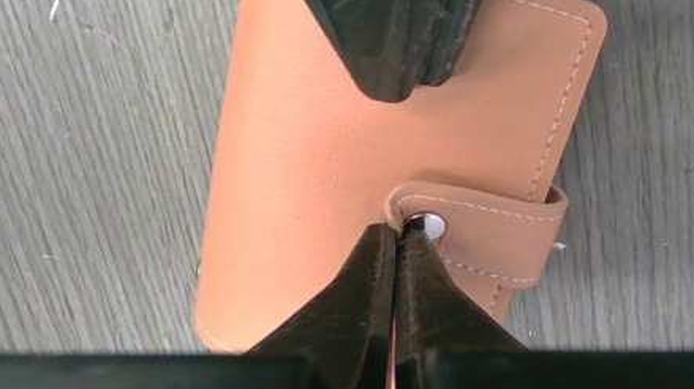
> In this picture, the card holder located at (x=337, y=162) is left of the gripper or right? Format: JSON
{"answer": "left"}
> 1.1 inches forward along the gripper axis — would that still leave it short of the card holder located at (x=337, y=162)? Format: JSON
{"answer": false}
